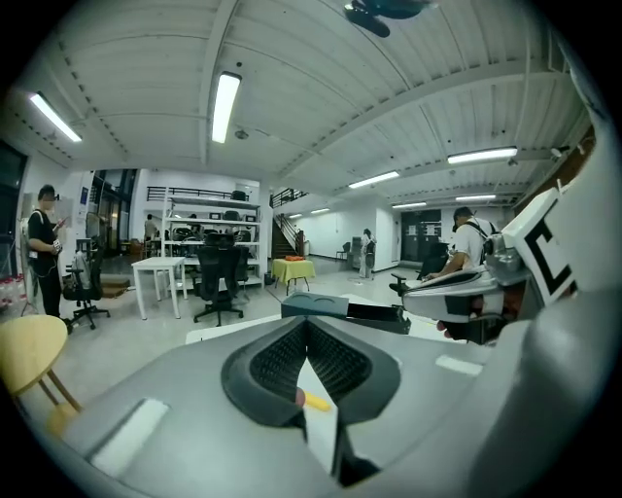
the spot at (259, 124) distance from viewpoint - 1.86 m
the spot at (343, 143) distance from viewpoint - 2.33 m
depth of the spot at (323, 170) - 3.48 m
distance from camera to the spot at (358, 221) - 5.31 m
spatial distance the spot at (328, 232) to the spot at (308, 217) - 1.28 m
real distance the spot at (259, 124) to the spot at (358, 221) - 4.47 m
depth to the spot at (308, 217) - 6.80 m
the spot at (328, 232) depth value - 6.23 m
